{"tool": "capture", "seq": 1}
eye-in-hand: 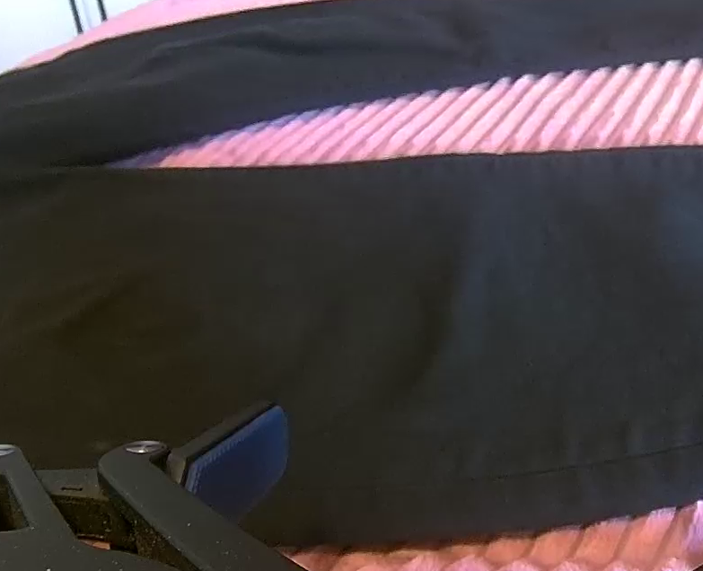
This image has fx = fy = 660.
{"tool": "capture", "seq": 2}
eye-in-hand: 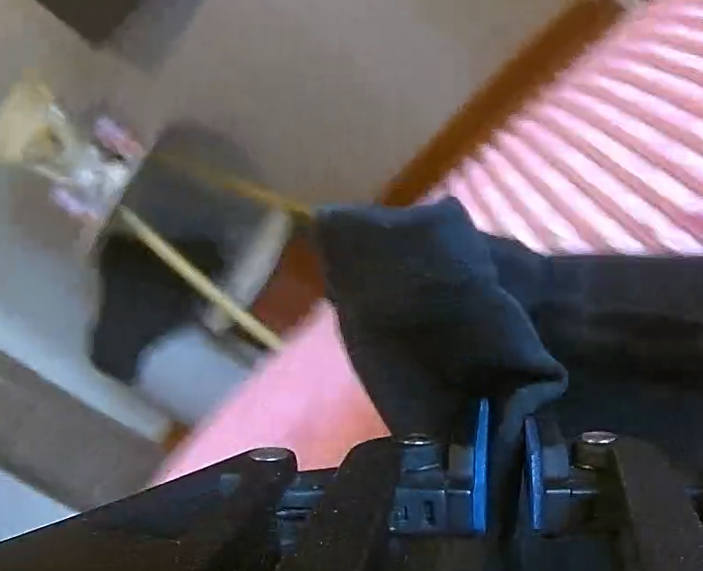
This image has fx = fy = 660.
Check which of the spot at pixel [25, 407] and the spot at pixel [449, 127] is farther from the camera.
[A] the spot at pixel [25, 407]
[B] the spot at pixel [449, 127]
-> A
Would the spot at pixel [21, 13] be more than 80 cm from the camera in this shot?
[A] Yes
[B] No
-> A
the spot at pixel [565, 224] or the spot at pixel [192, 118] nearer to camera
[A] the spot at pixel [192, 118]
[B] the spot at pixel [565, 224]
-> B
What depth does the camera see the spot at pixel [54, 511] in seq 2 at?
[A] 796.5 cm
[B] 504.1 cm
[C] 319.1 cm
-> C
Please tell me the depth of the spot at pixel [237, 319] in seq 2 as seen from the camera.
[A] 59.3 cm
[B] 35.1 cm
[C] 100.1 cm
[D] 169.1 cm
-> D
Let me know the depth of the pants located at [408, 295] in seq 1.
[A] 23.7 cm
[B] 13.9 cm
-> A
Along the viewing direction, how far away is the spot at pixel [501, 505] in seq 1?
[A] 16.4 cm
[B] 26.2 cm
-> A
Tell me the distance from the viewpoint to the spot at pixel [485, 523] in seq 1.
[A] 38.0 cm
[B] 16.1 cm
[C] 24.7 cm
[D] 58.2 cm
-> B
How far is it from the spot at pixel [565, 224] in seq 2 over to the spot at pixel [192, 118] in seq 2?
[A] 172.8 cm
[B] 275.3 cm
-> A
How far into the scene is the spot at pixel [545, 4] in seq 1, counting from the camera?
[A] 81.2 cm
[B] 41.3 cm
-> B
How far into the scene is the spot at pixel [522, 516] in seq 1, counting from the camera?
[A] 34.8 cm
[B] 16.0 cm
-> B
